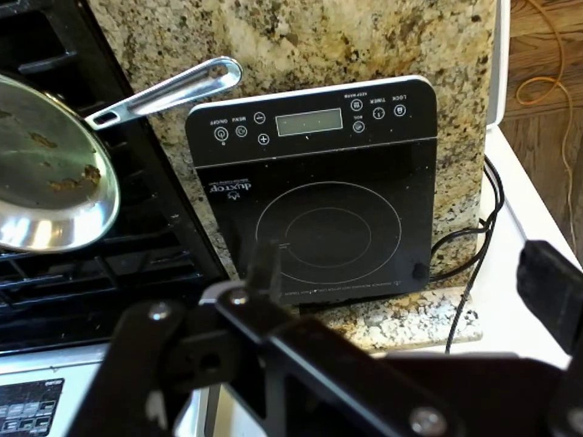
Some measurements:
In this image, the depth of the steel pan at [19, 158] is roughly 57.2 cm.
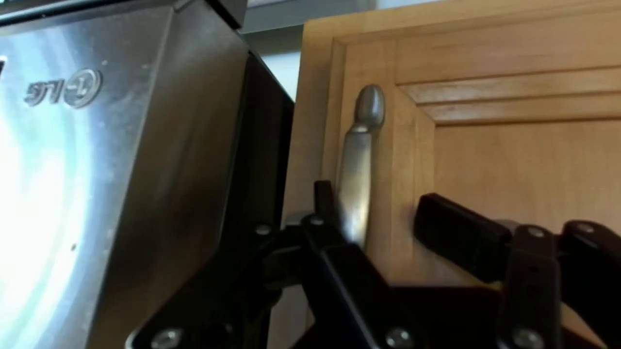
In this image, the depth of the metal bar handle at [357, 165] is roughly 15.1 cm.
